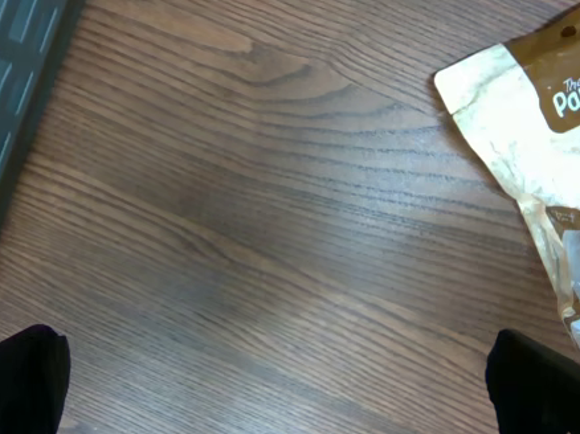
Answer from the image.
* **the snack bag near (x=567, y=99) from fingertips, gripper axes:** 179mm to the right, 14mm up, 185mm forward
